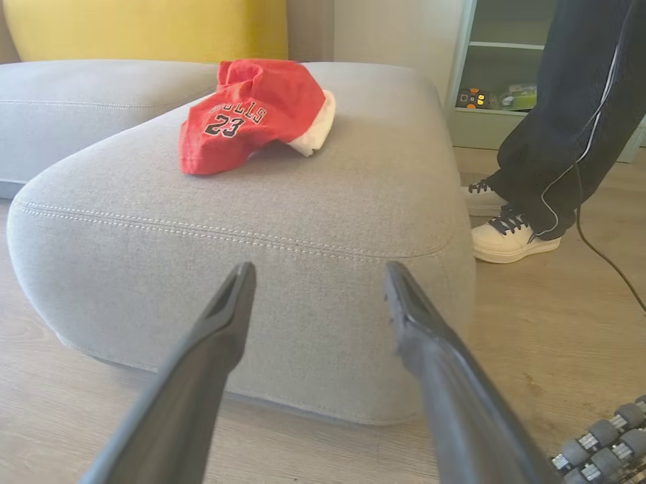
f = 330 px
Let me know whether the seat seen at x=278, y=221 is farther from the camera than 20 cm. (Y/N)
Answer:
Y.
What's the range from the camera to the jersey seen at x=249, y=114 (centimeters)? A rough figure will do.
Answer:
35 cm.
please estimate depth for the spot at x=640, y=224
Measure in centimeters. A rough figure will do.
Answer:
99 cm.
Find the real distance, not the image one, between the jersey seen at x=249, y=114 and the seat seen at x=278, y=221. Measure in centimeters. A rough figure will do.
Answer:
13 cm.
